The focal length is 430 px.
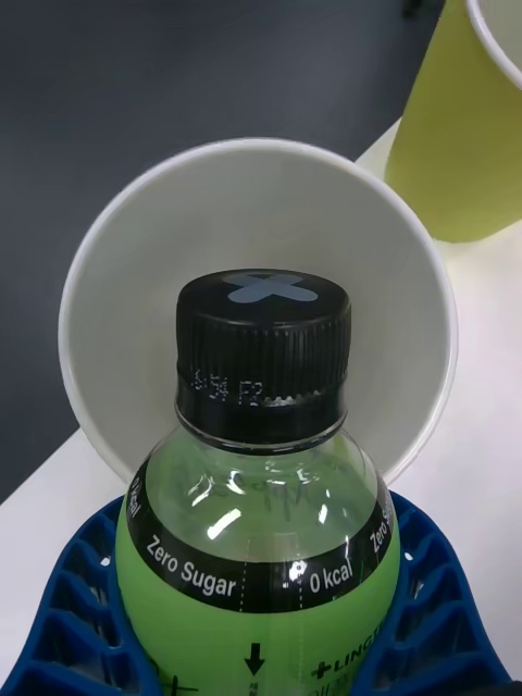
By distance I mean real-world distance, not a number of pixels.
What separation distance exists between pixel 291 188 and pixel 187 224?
7.4 centimetres

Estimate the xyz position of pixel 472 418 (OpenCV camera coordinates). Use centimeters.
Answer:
(22.5, 7.1, 44.8)

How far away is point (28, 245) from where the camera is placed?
1117 millimetres

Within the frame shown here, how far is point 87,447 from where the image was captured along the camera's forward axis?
1.418 ft

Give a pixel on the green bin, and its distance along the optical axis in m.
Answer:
[457, 140], 0.320 m

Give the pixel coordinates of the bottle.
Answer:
[262,488]

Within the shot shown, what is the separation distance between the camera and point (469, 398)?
0.450 m

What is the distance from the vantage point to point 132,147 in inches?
45.01

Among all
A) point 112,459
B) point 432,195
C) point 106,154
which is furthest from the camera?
point 106,154

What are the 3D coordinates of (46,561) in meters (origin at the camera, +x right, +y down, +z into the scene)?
(-0.209, 0.208, 0.417)

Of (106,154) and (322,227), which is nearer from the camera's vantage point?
(322,227)

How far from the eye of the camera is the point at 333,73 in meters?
1.131

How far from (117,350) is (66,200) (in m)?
1.041

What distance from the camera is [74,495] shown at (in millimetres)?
426

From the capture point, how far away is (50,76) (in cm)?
120.2

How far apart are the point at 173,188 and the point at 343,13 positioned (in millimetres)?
1268

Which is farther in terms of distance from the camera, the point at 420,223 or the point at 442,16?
the point at 442,16

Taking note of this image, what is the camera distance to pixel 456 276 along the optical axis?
0.466 metres

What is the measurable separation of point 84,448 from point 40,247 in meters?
0.875
